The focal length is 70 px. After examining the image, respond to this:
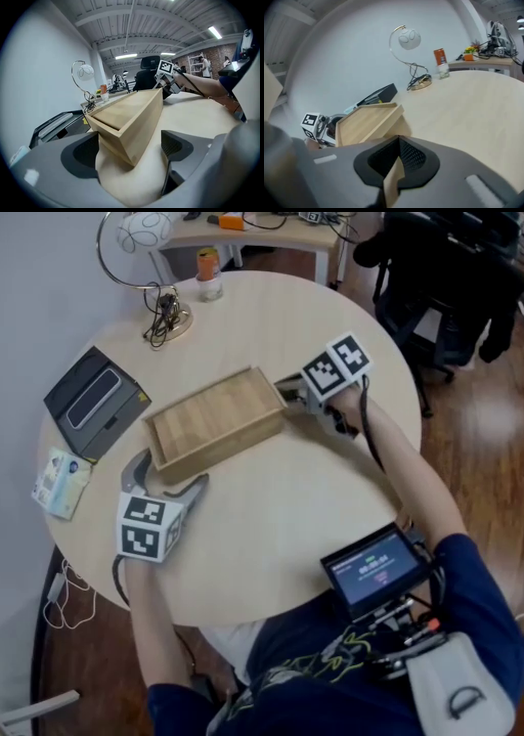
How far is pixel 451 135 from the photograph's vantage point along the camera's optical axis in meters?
0.109

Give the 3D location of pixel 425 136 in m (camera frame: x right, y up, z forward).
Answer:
(0.068, -0.073, 0.140)

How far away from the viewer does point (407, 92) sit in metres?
0.469

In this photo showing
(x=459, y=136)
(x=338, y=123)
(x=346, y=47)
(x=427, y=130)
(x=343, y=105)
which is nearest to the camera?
(x=459, y=136)

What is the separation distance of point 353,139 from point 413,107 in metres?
0.220

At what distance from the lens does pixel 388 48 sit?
931 millimetres

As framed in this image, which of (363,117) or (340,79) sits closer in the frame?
(363,117)

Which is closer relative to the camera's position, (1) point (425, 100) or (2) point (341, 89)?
(1) point (425, 100)

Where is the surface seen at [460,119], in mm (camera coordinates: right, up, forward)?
(150, -36, 120)

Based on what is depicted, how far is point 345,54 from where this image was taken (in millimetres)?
926

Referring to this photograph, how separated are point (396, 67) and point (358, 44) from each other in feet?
2.482

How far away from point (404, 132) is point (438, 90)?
0.254 metres

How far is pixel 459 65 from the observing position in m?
0.637

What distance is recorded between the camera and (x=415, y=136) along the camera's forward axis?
154 mm

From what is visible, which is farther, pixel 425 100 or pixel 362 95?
pixel 362 95

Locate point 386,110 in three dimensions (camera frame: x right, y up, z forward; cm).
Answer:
(-1.6, -1.4, 15.1)

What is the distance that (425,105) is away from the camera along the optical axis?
0.242 meters

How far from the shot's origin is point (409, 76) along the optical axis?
110.8 cm

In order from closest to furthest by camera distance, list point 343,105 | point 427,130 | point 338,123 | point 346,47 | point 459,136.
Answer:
point 459,136
point 427,130
point 338,123
point 346,47
point 343,105

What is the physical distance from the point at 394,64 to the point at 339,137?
1147 millimetres

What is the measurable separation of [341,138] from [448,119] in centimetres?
24.9

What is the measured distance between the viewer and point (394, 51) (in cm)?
95.1

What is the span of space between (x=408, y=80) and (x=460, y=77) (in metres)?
0.913
